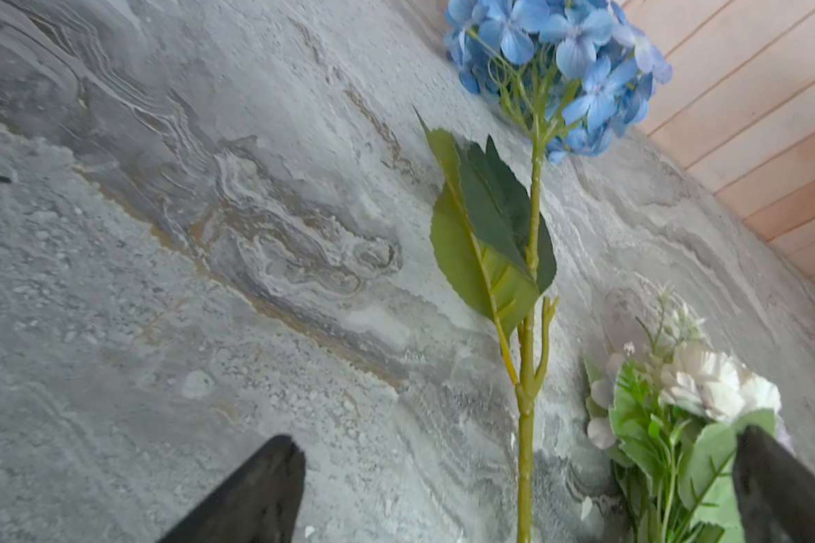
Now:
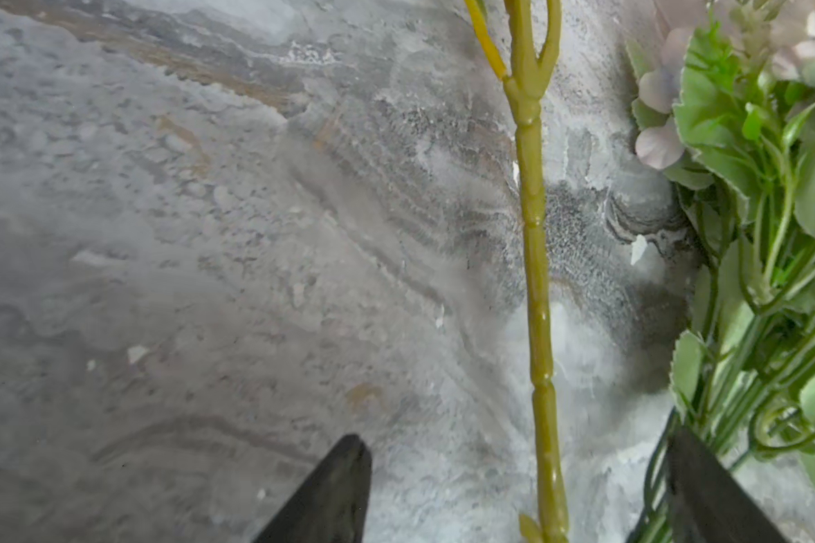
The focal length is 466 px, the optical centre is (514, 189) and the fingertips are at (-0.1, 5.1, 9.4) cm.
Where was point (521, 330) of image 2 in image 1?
out of view
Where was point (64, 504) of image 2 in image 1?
out of view
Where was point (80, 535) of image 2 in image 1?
out of view
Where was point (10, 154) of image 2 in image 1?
[281, 405]
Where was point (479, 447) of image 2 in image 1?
out of view
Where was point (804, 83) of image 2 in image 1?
[680, 407]
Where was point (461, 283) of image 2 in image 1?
[474, 515]
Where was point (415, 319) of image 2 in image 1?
[446, 537]
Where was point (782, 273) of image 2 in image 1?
[672, 534]
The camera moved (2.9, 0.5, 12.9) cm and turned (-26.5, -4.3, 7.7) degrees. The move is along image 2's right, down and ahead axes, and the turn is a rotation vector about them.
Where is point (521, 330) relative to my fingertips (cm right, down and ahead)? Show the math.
In image 1: out of view, so can't triangulate
Depth ≈ 15.4 cm
Right of the camera ≈ 0.2 cm
Down from the camera ≈ 4.4 cm
Offset = (right, down, depth) - fingertips = (0.2, 4.4, 15.4) - (-0.1, 5.1, 9.4) = (0.3, -0.7, 6.0) cm
Is that point where the fingertips would close? no
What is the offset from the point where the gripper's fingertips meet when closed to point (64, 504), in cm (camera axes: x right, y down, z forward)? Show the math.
In image 1: out of view, so can't triangulate
Depth ≈ 9.3 cm
Right of the camera ≈ -9.1 cm
Down from the camera ≈ 5.9 cm
Offset = (right, down, depth) - fingertips = (-9.1, 5.9, 9.3) - (-0.1, 5.1, 9.4) = (-9.0, 0.8, -0.1) cm
Is that point where the fingertips would close? no
